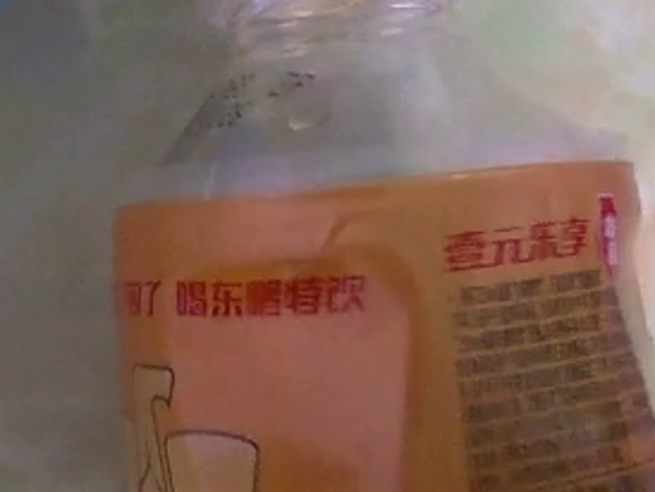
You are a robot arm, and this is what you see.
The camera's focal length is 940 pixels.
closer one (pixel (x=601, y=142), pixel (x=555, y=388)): pixel (x=555, y=388)
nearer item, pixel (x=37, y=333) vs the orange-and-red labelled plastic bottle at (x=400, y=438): orange-and-red labelled plastic bottle at (x=400, y=438)
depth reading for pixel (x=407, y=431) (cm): 8
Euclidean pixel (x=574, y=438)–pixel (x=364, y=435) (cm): 2
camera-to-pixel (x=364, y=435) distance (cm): 8
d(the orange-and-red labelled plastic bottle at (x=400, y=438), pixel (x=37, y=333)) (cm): 6
